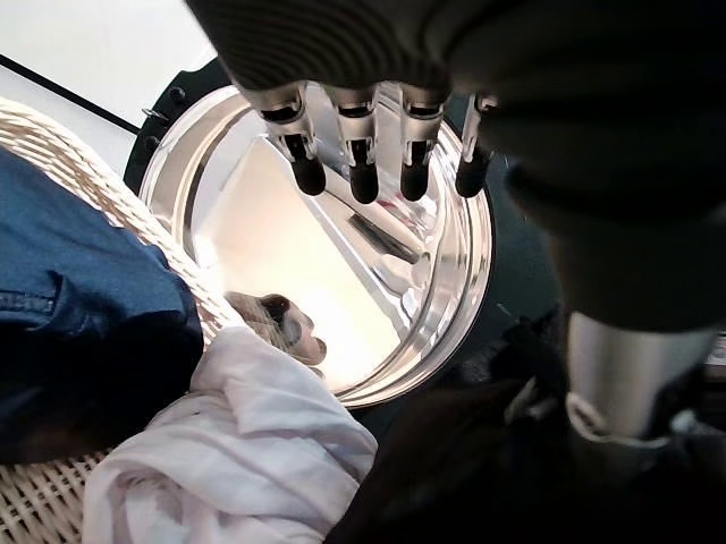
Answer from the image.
I want to know how far the spot at pixel (623, 234) is from the camera. In cm, please.
5.6
I want to know how far the spot at pixel (15, 398) is from the camera. In cm, please.
15.6
I want to know how far the spot at pixel (550, 244) is from the camera. In cm, please.
6.7
I want to know how far the spot at pixel (19, 389) is from the camera. In cm, please.
15.6
I want to know how far the spot at pixel (495, 133) is from the camera. In cm, please.
6.1
